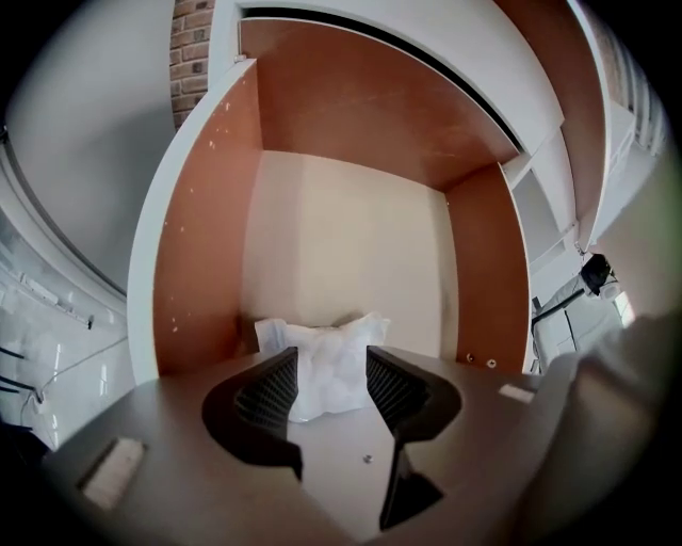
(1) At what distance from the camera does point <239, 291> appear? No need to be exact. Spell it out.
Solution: Thirteen centimetres
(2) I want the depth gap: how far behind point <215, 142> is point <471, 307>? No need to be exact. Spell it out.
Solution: Eleven centimetres
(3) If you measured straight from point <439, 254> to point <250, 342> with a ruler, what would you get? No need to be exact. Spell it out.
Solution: Twenty-four centimetres
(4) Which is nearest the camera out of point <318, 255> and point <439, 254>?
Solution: Point <318, 255>
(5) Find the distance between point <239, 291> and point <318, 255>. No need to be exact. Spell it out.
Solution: Eight centimetres
